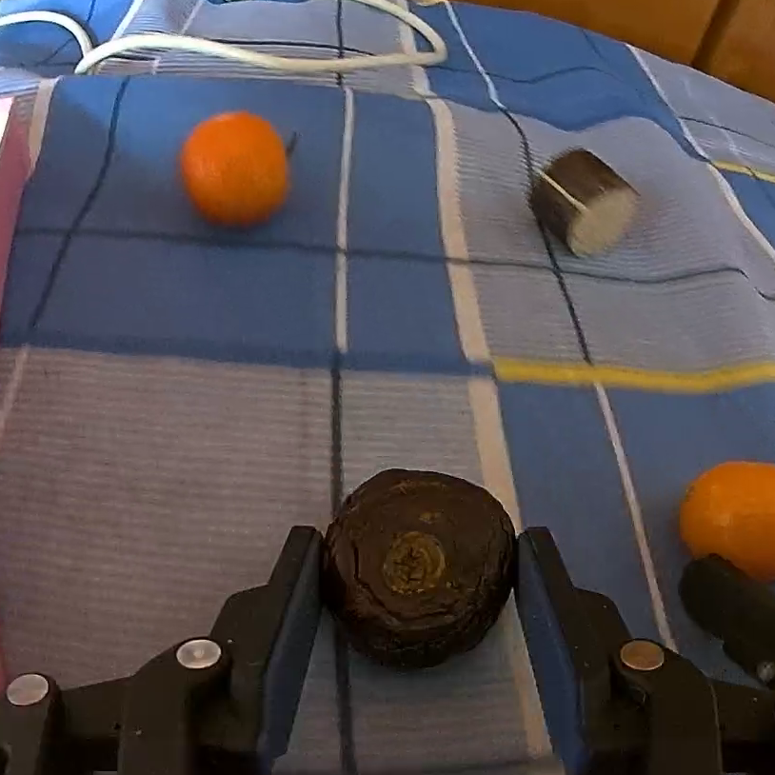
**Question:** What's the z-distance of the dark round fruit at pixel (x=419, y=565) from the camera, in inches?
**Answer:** Close to 4.2 inches.

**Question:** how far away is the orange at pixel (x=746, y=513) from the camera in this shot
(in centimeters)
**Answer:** Close to 12.7 centimeters.

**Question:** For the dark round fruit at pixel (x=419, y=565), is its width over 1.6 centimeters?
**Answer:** yes

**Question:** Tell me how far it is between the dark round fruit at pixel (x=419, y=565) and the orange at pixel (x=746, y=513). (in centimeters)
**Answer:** Approximately 8.4 centimeters.

